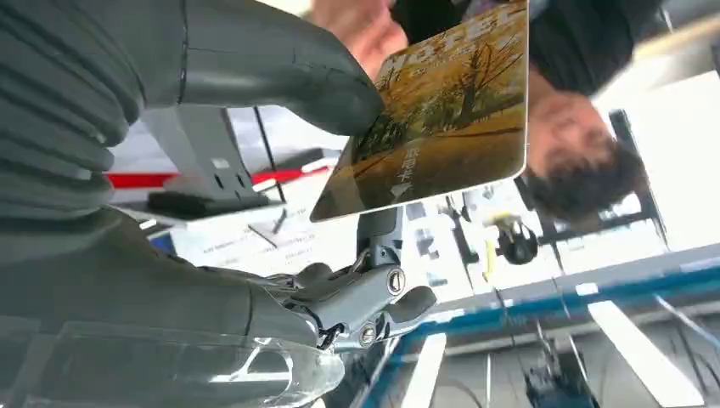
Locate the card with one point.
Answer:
(442, 111)

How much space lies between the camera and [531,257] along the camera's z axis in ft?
5.904

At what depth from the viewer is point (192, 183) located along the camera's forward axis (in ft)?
3.618

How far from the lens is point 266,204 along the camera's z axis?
1.276 m

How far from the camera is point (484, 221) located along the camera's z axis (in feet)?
5.848

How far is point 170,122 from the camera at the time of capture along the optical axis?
3.637ft
